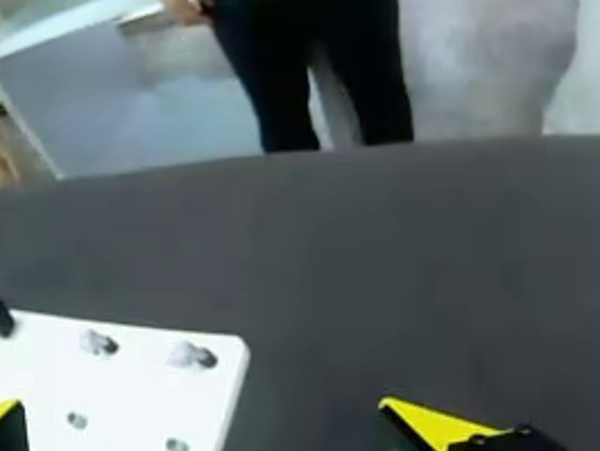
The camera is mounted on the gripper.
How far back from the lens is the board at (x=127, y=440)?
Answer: Approximately 26.3 centimeters.
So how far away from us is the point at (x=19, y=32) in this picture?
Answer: Approximately 119.5 centimeters.
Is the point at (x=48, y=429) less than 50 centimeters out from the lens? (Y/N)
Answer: Y.
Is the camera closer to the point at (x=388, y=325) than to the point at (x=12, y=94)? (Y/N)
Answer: Y.
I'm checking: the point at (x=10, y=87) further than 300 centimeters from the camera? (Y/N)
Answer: N.
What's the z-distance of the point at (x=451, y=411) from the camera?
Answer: Approximately 23.8 centimeters.
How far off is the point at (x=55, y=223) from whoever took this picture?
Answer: Approximately 44.8 centimeters.
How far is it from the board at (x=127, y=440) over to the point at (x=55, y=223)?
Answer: Approximately 27.3 centimeters.
